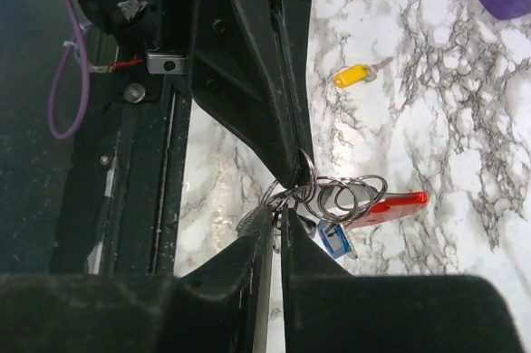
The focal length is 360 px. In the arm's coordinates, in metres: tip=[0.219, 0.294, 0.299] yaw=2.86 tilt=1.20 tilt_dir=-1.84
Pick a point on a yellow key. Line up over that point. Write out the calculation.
Yellow key: pixel (357, 72)
Going straight down, the gripper lands at: (293, 263)
Error right in the picture: about 0.090 m
Error up in the picture: about 0.251 m
Picture right, in the arm's axes = (cos(yaw), sin(yaw)) = (cos(2.86), sin(2.86)) = (-0.961, 0.278)
Picture up, in the arm's axes = (-sin(yaw), cos(yaw)) = (-0.278, -0.961)
Move = error right * picture right + error up * picture up = 0.090 * (-0.961, 0.278) + 0.251 * (-0.278, -0.961) = (-0.156, -0.216) m
New position = tip + move = (0.219, 0.294) + (-0.156, -0.216) = (0.063, 0.078) m
Distance to move = sqrt((-0.156)^2 + (-0.216)^2) = 0.266 m
Lined up to begin with (within 0.02 m)? 0.266 >= 0.02, so no
